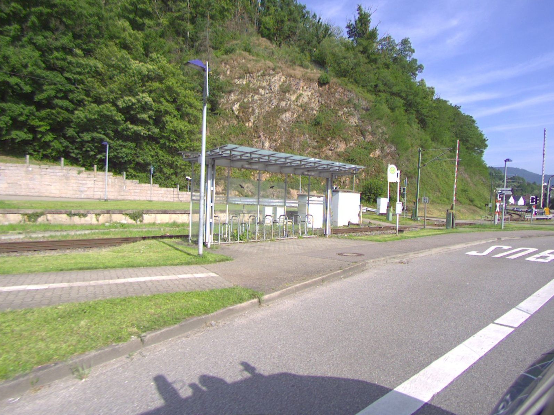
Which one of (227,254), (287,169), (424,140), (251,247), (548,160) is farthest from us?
(424,140)

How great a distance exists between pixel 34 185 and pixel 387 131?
2183 inches

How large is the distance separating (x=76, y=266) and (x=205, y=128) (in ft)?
13.2

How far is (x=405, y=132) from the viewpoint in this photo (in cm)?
6294

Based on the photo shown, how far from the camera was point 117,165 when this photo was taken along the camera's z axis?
127 ft

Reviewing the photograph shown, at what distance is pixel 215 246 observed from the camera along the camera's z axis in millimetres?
10443

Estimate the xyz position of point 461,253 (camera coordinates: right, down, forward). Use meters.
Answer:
(5.98, 1.43, 11.57)

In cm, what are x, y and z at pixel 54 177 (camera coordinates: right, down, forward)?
(-2272, -292, 3388)

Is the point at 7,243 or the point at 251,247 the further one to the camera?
the point at 7,243

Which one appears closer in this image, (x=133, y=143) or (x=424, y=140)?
(x=133, y=143)

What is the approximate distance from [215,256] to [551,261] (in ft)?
30.7

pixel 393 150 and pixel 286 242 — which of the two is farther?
pixel 393 150

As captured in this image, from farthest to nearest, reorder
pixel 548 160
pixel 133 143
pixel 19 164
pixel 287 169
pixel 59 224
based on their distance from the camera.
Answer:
pixel 548 160 → pixel 133 143 → pixel 19 164 → pixel 59 224 → pixel 287 169

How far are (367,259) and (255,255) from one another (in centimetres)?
288

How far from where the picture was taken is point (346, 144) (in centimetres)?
6013

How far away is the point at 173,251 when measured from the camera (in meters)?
9.22

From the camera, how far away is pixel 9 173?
3215cm

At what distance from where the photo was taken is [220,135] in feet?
168

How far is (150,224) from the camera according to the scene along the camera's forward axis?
20.9 meters

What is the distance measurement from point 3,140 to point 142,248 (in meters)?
41.1

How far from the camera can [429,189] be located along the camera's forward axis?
57959 millimetres

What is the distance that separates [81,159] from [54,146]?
2.93m

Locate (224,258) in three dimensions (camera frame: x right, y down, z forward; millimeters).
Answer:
(-1279, 1203, 8345)
